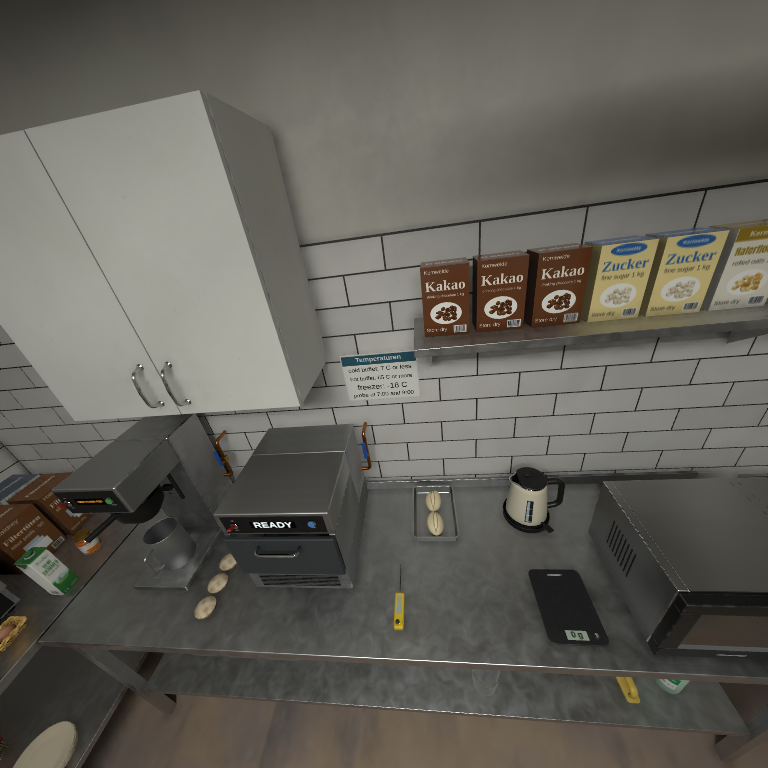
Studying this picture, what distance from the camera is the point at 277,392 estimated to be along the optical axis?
0.91 m

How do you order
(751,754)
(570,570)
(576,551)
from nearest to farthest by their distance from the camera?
(570,570) → (576,551) → (751,754)

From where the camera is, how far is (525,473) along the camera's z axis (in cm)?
119.9

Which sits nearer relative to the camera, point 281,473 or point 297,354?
point 297,354

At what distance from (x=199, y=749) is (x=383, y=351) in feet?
6.81

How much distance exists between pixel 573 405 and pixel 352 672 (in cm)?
153.0

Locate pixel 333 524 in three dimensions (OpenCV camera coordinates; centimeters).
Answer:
(-15.7, 43.8, 96.2)

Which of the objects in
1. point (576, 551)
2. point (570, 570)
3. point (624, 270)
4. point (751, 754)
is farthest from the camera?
point (751, 754)

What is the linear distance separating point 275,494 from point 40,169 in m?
0.97

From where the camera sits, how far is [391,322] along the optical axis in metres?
1.12

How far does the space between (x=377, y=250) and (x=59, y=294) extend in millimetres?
874

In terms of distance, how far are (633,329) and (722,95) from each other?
0.61 meters

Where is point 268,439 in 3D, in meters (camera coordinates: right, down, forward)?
(-0.478, 0.230, 1.279)

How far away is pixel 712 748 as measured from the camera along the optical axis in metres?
1.28

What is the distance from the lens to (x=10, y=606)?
1227 mm

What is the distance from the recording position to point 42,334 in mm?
876

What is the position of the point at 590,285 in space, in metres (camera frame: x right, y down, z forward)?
(0.558, -0.266, 0.835)

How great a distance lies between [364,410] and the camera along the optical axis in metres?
1.32

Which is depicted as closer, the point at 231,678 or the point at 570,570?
the point at 570,570

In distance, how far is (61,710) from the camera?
142.6 centimetres

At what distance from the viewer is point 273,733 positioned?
148.2cm

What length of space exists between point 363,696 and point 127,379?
1574 mm

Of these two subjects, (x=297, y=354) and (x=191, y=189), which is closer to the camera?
(x=191, y=189)
